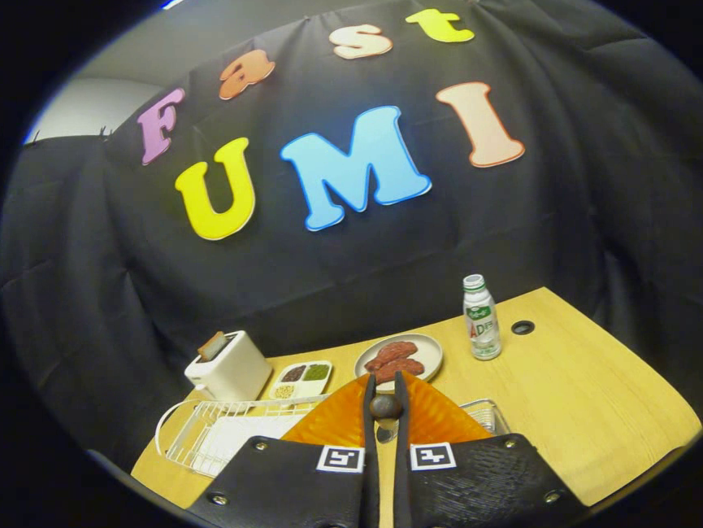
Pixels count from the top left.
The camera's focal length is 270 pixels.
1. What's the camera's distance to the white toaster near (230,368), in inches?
Roughly 21.7 inches.
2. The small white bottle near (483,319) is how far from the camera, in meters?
Roughly 0.417 meters.
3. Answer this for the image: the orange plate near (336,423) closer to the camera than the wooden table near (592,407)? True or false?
True.
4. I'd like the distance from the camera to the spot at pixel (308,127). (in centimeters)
Roughly 64.4 centimeters.
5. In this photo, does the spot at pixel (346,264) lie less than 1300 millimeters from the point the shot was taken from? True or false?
True.
